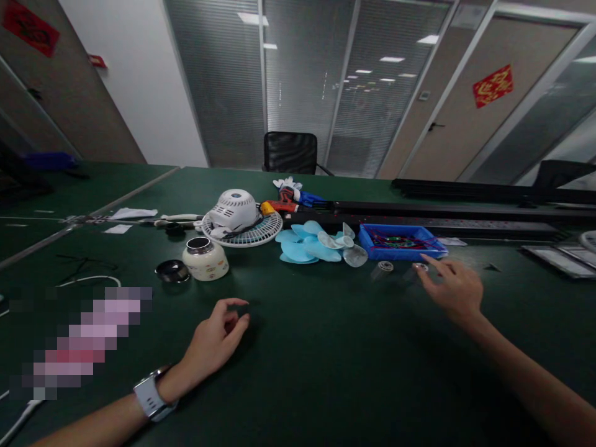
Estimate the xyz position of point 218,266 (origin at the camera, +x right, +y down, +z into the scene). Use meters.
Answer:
(-0.157, 0.114, 0.392)

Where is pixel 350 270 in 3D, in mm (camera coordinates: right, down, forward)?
(126, 153, 463)

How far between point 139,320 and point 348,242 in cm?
45.7

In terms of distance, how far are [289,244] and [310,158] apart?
147.6 cm

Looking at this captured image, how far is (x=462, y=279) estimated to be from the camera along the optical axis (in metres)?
0.306

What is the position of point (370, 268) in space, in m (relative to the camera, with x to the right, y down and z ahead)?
(0.179, 0.150, 0.473)

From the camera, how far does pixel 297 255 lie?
453 millimetres

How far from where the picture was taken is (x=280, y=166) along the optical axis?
5.377 ft

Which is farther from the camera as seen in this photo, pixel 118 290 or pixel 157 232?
pixel 157 232

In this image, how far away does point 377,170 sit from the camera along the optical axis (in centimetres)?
306.4

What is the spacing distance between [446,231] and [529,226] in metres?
0.311

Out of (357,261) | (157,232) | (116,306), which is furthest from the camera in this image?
(157,232)

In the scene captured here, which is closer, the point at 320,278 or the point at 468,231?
the point at 320,278

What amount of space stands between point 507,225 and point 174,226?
3.332 ft

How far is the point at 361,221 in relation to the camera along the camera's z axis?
1.877 feet

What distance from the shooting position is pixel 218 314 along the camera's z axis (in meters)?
0.294

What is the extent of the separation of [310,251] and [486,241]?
58.2cm

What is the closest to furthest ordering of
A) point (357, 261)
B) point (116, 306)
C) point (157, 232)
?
point (116, 306), point (357, 261), point (157, 232)

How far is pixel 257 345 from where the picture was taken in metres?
0.310

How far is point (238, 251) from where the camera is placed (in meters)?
0.508

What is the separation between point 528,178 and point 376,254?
4.144 m

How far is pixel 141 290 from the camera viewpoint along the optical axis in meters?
0.359

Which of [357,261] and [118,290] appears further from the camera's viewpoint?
[357,261]
